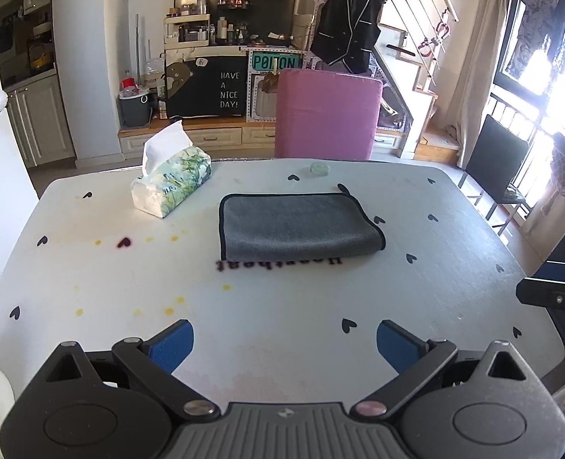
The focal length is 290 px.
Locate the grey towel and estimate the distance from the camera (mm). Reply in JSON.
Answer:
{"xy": [300, 226], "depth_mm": 548}

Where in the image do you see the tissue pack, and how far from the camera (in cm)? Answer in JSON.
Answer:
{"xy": [170, 183], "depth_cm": 53.0}

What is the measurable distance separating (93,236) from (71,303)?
158 mm

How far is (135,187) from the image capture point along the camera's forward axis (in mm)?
518

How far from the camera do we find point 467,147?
2479mm

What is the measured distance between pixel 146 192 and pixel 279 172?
321mm

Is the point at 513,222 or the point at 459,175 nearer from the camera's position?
the point at 513,222

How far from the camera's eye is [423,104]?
2.168m

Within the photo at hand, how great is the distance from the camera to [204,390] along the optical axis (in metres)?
0.321

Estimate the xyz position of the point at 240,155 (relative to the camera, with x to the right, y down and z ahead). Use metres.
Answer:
(-0.320, -0.568, 2.159)

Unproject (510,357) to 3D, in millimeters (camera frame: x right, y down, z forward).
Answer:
(76, 40, 67)

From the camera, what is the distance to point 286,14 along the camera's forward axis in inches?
75.01

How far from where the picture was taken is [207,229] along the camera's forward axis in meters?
0.535

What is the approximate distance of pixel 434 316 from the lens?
434mm

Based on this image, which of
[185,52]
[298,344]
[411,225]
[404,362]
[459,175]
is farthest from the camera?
[459,175]

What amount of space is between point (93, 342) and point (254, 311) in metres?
0.255

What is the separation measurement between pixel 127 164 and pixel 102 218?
5.794ft

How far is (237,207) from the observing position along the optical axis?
571mm

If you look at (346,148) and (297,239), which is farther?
(346,148)
